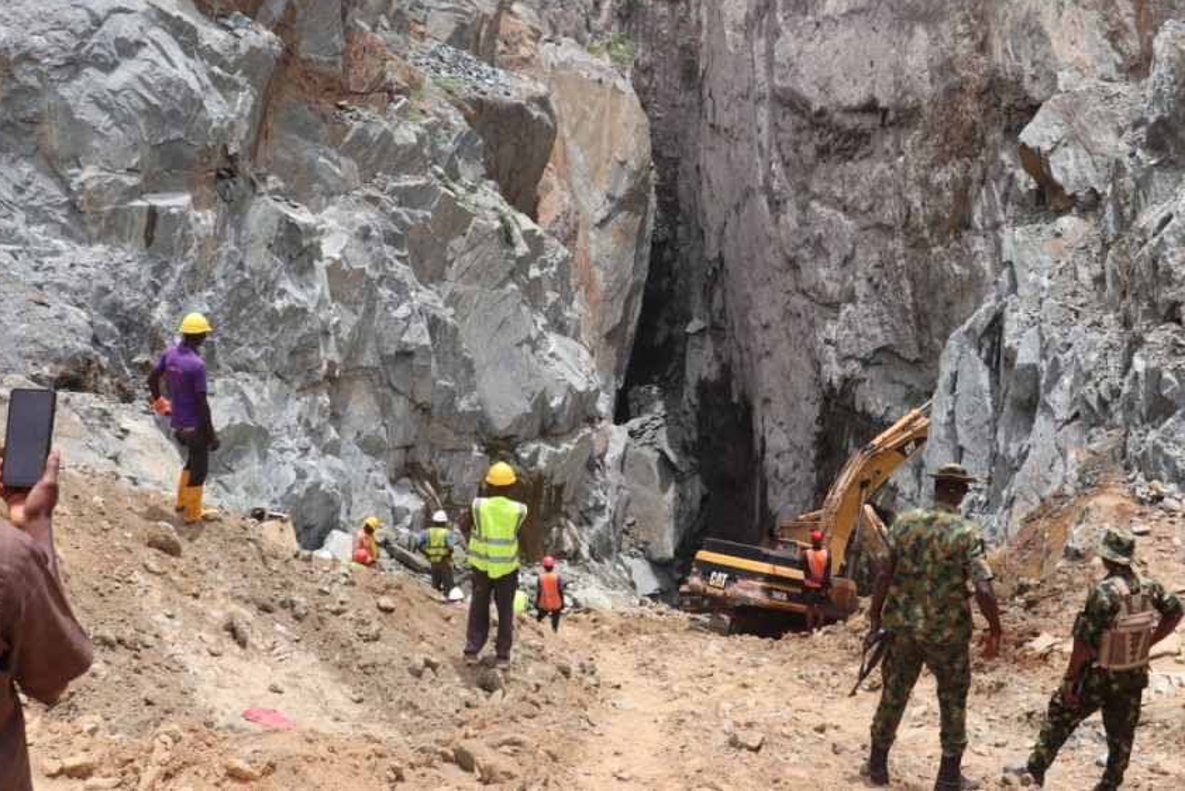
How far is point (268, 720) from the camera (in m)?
5.988
